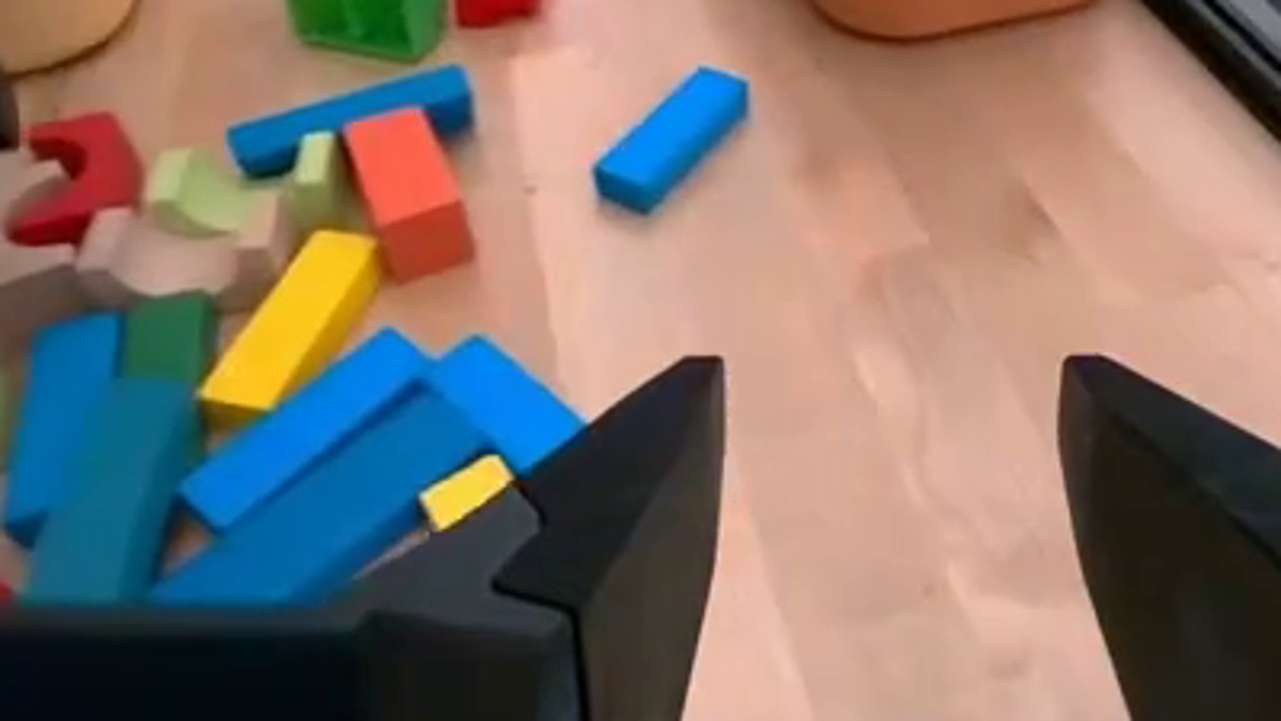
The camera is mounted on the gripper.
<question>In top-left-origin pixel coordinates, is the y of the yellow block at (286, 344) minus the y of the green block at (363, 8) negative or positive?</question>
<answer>Positive</answer>
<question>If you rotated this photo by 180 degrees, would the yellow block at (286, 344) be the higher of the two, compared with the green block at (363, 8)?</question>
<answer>Yes</answer>
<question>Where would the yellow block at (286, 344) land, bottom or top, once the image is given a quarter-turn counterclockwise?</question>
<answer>Bottom</answer>
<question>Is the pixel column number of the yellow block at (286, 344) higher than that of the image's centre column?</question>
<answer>No</answer>
